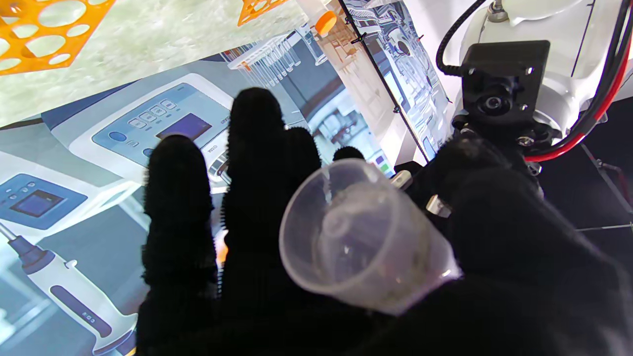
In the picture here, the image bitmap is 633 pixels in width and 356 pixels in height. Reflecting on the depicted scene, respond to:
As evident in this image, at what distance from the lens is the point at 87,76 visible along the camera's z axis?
383mm

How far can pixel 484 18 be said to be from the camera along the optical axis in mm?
211

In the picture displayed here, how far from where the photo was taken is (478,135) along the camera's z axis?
187mm

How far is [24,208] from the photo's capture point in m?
0.446

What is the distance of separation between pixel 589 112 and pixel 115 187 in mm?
698

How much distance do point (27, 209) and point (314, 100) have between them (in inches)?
39.60

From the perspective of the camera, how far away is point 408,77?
1.967 m

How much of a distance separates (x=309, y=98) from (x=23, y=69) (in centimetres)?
106.8

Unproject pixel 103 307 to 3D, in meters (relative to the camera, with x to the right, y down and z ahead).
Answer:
(-0.383, 0.233, 0.483)

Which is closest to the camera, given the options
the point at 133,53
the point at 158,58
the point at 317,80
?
the point at 133,53

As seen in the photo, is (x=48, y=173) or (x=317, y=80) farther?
(x=317, y=80)

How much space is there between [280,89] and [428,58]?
7.383ft

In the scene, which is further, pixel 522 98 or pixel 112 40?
pixel 112 40

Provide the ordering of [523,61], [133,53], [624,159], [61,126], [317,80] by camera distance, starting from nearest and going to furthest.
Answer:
[523,61]
[133,53]
[61,126]
[317,80]
[624,159]

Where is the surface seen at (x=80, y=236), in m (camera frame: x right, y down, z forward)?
(-0.427, 0.104, 0.487)

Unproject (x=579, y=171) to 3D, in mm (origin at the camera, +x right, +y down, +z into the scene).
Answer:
(2542, -68, 2551)

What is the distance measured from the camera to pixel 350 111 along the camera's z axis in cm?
133.6

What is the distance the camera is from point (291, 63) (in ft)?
3.867

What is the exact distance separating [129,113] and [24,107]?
278mm

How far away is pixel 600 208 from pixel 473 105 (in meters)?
3.236

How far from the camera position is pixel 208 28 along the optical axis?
487 mm

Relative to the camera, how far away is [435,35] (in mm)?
3313

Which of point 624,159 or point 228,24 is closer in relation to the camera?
point 228,24
